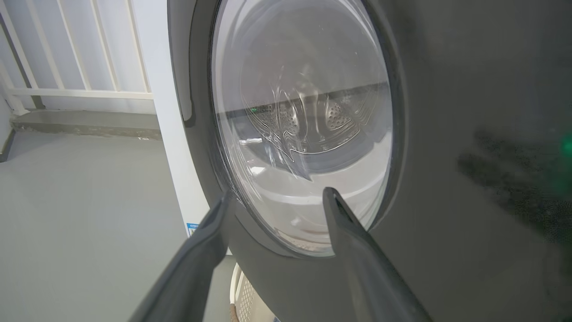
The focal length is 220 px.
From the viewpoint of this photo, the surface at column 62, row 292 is fifty centimetres away.
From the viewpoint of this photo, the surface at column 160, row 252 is sixty-two centimetres away.
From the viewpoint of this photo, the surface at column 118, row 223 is seventy centimetres away.
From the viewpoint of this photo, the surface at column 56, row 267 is fifty-five centimetres away.
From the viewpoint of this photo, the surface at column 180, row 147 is forty-five centimetres away.
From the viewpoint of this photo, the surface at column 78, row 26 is one hundred six centimetres away.
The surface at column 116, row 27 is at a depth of one hundred seven centimetres.
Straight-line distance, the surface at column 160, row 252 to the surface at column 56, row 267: twenty-six centimetres.
